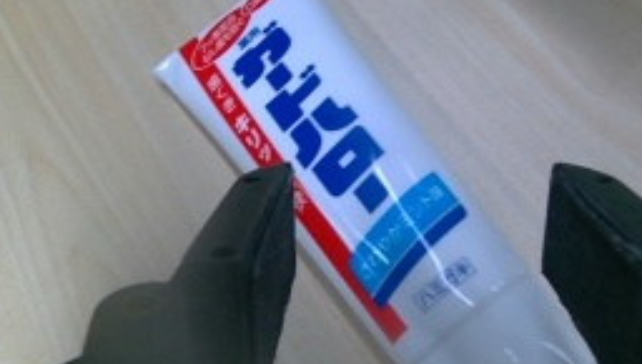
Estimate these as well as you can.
Nearer to camera: point 184,297, or the white plastic toothpaste tube at 352,187?
Answer: Point 184,297
From where the camera is, is point 101,109 the more distant one compared to point 623,26?
Answer: Yes
depth from camera for point 89,252
Use m.
Answer: 0.183 metres
Pick the farther one: point 6,64 or point 457,307.
Answer: Point 6,64
Find the real distance, not the image one, between the white plastic toothpaste tube at 352,187 and point 620,149. Use m.
Answer: 0.084 metres
